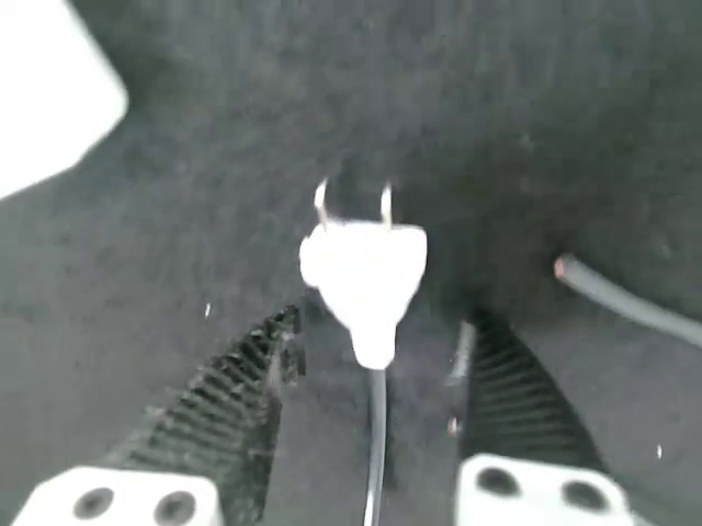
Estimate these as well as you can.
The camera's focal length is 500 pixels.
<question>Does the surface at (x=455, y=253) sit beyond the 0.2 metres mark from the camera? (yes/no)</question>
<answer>no</answer>
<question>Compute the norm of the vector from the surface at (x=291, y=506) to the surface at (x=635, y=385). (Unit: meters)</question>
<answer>0.123</answer>
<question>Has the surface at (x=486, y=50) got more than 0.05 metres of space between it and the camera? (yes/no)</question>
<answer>yes</answer>
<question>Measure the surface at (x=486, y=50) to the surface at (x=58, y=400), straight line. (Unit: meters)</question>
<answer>0.151</answer>
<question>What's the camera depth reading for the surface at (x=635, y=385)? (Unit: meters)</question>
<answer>0.137</answer>
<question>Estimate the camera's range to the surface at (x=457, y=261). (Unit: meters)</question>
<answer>0.114</answer>
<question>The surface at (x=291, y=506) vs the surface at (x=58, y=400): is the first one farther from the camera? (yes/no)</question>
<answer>yes</answer>
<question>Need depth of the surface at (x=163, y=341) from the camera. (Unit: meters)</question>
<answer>0.134</answer>
